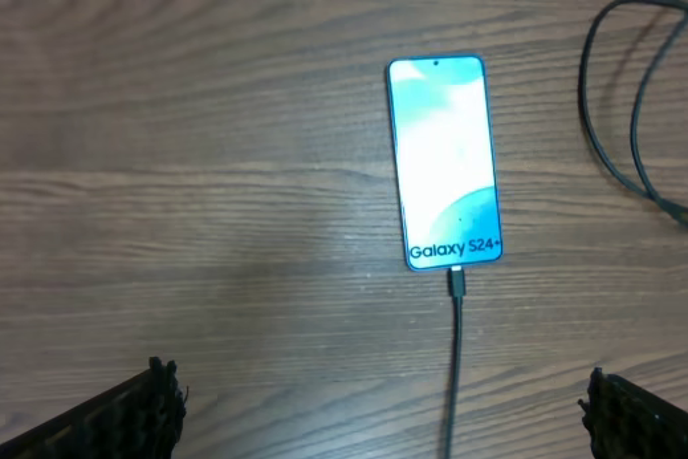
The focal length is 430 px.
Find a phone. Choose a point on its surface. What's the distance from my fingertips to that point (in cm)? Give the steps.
Where the fingertips would meet: at (383, 392), depth ≈ 9.5 cm
Phone: at (435, 84), depth ≈ 32.2 cm
Forward = object depth − fingertip depth = 32.2 − 9.5 = 22.7 cm
Right of the fingertips ≈ 3.7 cm
Down from the fingertips ≈ -15.0 cm
Distance = √(forward² + right² + down²) = √(22.7² + 3.7² + (-15.0)²) = 27.5 cm
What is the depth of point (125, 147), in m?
0.299
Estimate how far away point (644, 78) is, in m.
0.309
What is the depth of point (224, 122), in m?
0.309
